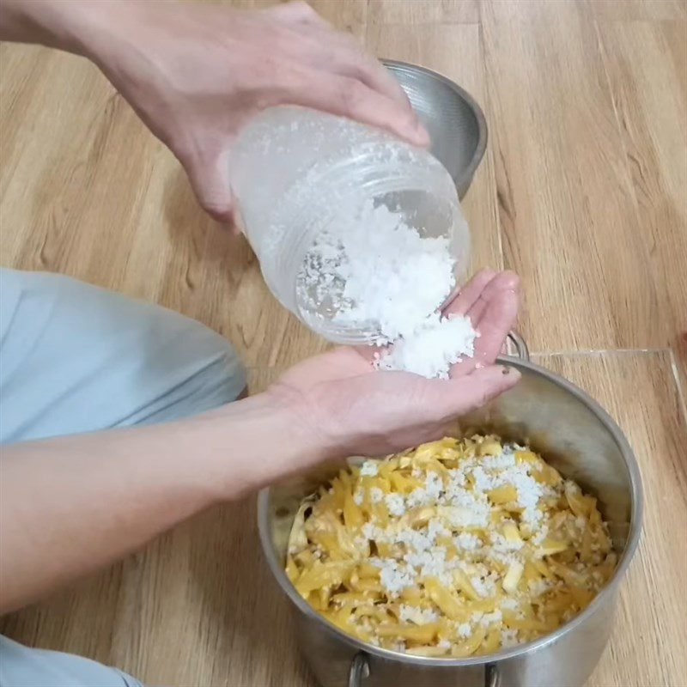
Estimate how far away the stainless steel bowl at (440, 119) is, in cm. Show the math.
Edge pixels: (386, 60), (463, 198)
Actual span ≈ 22.3 cm
Span in pixels = √((463 - 386)² + (198 - 60)²) = 158 px
Focal length ≈ 840 px
Depth = focal length · actual span / span in pixels = 840 · 22.3 / 158 = 118.6 cm
